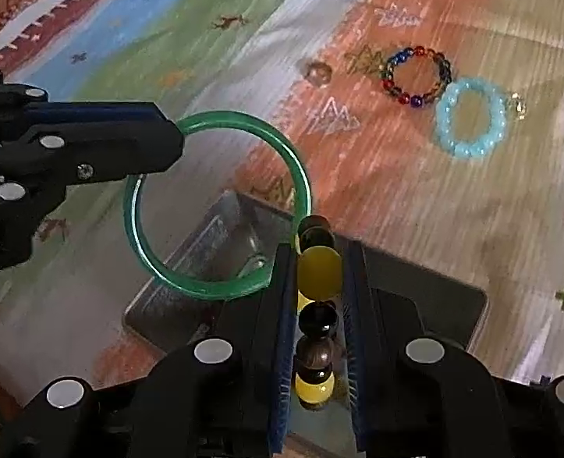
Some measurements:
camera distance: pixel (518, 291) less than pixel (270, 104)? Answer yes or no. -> yes
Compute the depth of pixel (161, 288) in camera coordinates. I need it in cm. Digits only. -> 22.4
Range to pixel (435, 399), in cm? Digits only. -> 7.4
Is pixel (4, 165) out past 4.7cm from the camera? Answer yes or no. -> yes
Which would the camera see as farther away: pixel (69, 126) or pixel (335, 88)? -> pixel (335, 88)
